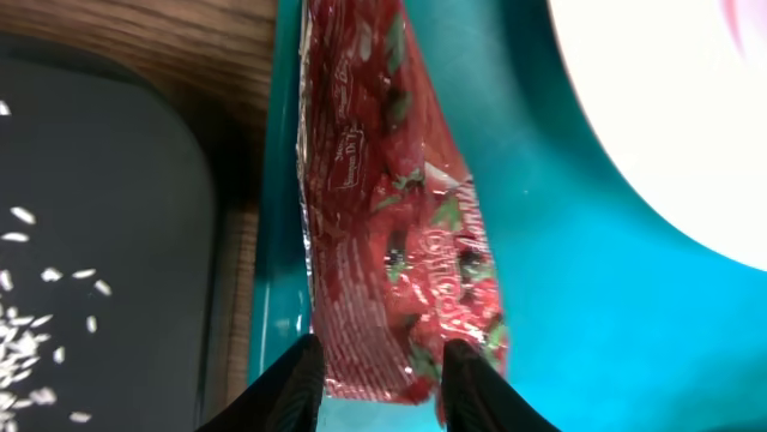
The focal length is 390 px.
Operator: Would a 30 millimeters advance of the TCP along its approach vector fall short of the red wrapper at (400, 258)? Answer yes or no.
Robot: no
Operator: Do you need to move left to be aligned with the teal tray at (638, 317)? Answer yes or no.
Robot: no
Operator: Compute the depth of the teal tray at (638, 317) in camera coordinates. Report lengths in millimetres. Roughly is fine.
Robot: Looks like 125 millimeters.
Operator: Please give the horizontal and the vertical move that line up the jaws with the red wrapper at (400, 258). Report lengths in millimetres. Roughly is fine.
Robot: 5 millimeters right and 18 millimeters up, then it's aligned.
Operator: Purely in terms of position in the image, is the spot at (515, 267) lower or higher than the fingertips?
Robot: In the image, the spot at (515, 267) appears higher than the fingertips.
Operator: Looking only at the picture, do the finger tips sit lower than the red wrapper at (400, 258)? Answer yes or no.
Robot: Yes.
